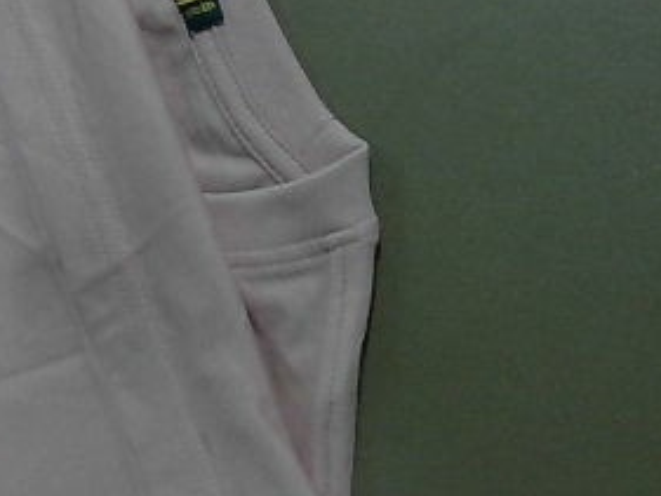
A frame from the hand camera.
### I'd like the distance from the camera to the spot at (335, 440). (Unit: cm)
28.6cm

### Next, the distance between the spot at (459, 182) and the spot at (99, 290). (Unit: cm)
10.5cm

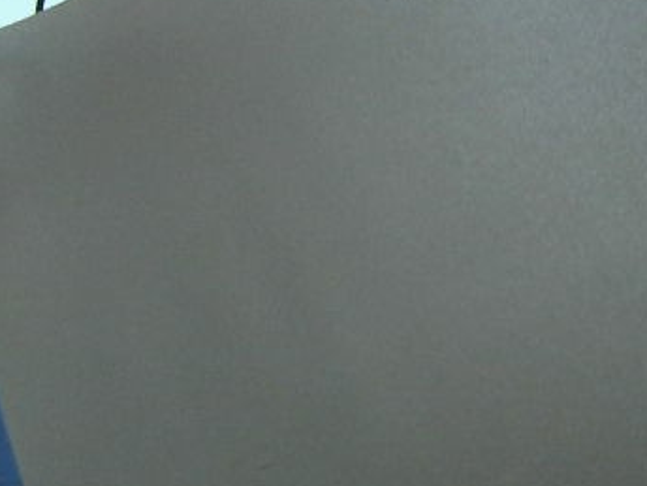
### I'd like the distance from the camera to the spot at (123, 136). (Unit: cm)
31.5cm

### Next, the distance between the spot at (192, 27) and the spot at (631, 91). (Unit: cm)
15.8cm

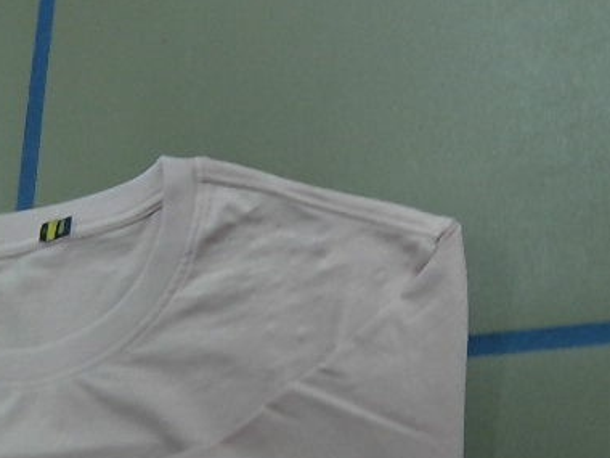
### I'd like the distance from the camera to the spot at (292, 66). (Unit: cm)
39.6cm

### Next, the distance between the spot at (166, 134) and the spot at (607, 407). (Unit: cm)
25.2cm

